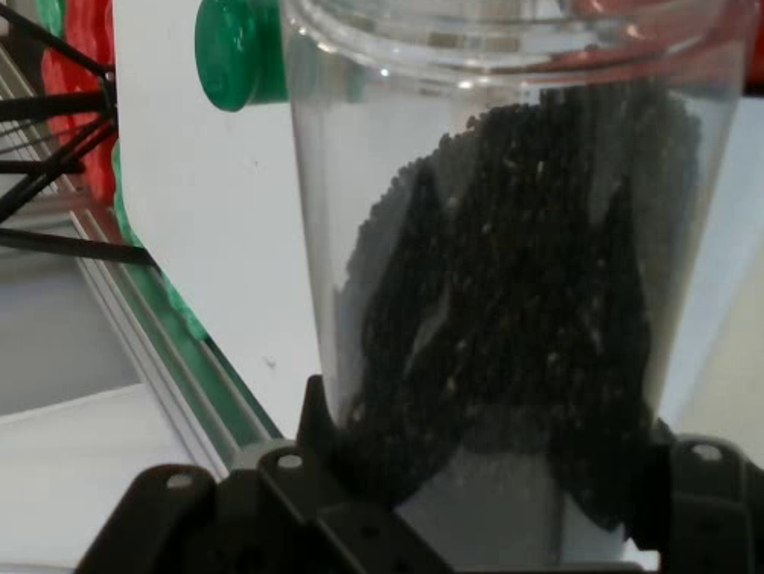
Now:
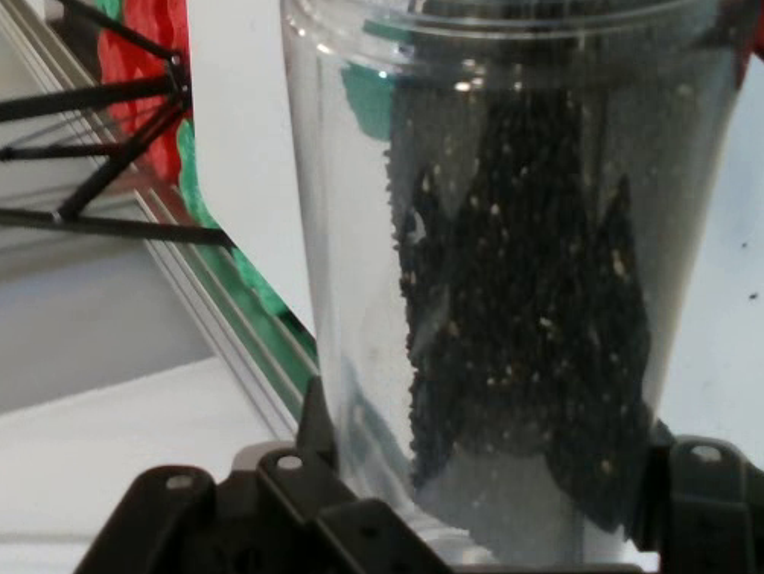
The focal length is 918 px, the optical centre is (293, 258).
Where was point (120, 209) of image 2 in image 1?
[56, 228]
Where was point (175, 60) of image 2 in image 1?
[109, 76]
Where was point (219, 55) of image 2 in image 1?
[143, 69]
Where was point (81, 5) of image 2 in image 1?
[13, 17]
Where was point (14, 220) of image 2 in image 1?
out of view
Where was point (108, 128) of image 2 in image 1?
[49, 147]
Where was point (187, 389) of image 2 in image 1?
[110, 414]
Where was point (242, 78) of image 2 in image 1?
[163, 92]
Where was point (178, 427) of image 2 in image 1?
[96, 453]
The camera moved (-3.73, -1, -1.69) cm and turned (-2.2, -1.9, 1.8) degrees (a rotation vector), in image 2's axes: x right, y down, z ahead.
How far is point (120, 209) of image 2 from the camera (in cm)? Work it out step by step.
Match in image 1: (56, 228)
Lens distortion: small
With the camera's turn undone = (56, 228) rotated by (2.2, 1.9, -1.8) degrees = (86, 200)
Parallax in x = 86 - 120 = -34 px
Pixels from centre = 86 - 293 = -207 px
Depth = (focal length * move right - pixels from centre * move ahead) / parallax = (918 * (-3.73) - (-207) * (-1.69)) / (-34) = (-3424.14 - 349.83) / (-34) = -3773.97 / (-34) = 111.0 cm
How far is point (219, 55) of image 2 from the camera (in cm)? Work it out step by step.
Match in image 1: (143, 69)
Lens distortion: small
With the camera's turn undone = (143, 69) rotated by (2.2, 1.9, -1.8) degrees = (167, 37)
Parallax in x = 167 - 219 = -52 px
Pixels from centre = 167 - 293 = -126 px
Depth = (focal length * move right - pixels from centre * move ahead) / parallax = (918 * (-3.73) - (-126) * (-1.69)) / (-52) = (-3424.14 - 212.94) / (-52) = -3637.08 / (-52) = 69.9 cm
